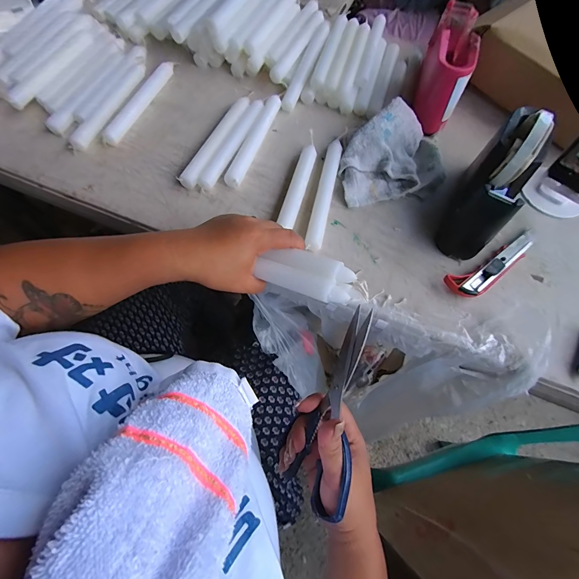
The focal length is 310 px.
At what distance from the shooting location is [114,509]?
13.5cm

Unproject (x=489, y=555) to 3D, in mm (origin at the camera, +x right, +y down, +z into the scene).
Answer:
(201, 267, 315)

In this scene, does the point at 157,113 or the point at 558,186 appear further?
the point at 157,113

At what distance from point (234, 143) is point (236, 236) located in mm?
231

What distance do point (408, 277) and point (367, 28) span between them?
0.487 m

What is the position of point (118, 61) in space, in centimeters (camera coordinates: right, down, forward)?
(-28.4, -37.8, 52.1)

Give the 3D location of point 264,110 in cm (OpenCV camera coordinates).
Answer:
(-4.0, -28.2, 49.6)

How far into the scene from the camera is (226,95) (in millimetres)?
521

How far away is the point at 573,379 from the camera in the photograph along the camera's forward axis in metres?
0.354

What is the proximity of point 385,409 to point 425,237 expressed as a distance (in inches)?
10.14

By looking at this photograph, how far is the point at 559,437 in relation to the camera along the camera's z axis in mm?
531

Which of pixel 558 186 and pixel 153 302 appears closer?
pixel 558 186

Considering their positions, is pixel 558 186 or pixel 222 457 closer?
pixel 222 457

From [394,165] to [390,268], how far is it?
170 mm

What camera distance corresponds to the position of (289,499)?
408mm

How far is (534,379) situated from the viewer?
1.164ft

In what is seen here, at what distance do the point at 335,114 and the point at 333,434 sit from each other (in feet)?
1.650

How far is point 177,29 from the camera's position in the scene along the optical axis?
50.7 cm

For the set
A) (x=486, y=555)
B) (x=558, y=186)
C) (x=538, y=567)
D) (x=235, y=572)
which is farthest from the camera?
(x=558, y=186)

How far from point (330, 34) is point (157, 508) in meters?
0.712

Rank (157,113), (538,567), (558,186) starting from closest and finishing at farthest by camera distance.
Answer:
(538,567) → (558,186) → (157,113)

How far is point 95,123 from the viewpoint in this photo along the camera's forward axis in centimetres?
46.3

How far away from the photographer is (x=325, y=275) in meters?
0.305
